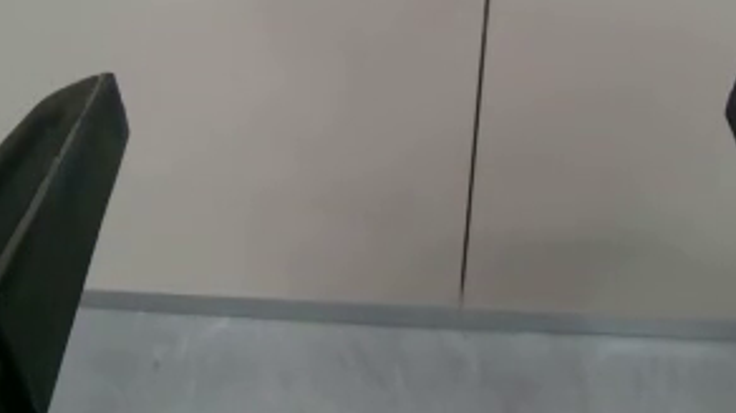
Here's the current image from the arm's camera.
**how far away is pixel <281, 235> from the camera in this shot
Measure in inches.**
25.7 in.

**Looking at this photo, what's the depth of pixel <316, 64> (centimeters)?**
51.7 cm.

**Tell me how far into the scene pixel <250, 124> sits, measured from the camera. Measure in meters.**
0.560 m.

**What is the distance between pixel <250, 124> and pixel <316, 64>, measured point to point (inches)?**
2.8 in.

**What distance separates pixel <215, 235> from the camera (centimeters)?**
65.7 cm.

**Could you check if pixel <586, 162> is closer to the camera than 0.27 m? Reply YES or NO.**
NO.

